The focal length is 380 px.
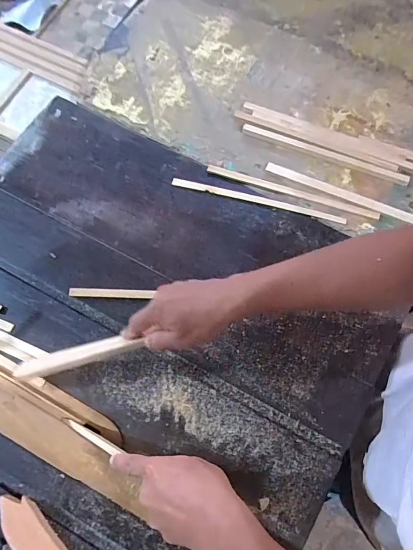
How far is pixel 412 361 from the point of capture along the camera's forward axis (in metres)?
0.523

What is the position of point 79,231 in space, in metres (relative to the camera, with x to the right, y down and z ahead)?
(-0.210, -0.067, 0.683)

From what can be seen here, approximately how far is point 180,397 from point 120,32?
748mm

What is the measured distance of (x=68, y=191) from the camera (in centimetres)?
71.9

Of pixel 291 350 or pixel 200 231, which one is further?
pixel 200 231

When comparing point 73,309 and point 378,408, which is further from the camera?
point 73,309

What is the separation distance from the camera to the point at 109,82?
2.694ft

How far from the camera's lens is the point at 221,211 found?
676 millimetres

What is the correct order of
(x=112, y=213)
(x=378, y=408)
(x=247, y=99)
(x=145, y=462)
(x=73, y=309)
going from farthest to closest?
(x=247, y=99)
(x=112, y=213)
(x=73, y=309)
(x=378, y=408)
(x=145, y=462)

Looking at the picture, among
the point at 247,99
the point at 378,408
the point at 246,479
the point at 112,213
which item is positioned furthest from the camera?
the point at 247,99

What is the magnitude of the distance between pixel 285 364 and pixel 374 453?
179 millimetres

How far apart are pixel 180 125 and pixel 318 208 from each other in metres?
0.305

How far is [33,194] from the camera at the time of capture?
2.365ft

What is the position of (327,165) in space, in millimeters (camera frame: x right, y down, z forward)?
(221, -190, 691)

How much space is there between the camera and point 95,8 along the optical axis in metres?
1.053

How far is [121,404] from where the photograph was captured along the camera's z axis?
55.4 centimetres

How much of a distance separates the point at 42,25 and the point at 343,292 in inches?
40.29

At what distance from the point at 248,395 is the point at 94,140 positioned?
0.545 m

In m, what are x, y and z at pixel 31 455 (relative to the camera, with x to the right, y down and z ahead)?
(-0.247, 0.261, 0.530)

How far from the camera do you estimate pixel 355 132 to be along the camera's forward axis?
72.5 centimetres

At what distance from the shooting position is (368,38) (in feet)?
2.725

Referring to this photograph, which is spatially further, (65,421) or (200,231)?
(200,231)

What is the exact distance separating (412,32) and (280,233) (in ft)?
1.864
